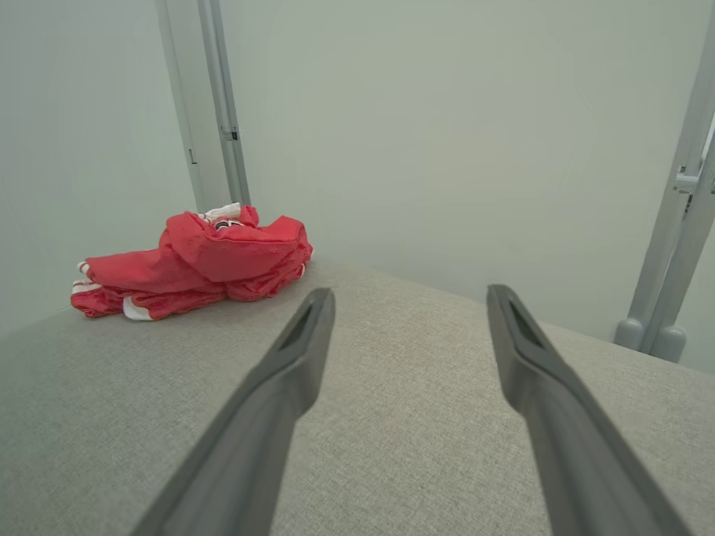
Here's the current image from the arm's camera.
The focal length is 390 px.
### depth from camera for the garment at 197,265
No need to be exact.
~384 millimeters

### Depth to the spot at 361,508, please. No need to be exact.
~222 millimeters

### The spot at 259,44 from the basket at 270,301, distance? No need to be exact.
The camera can't see the basket from here.

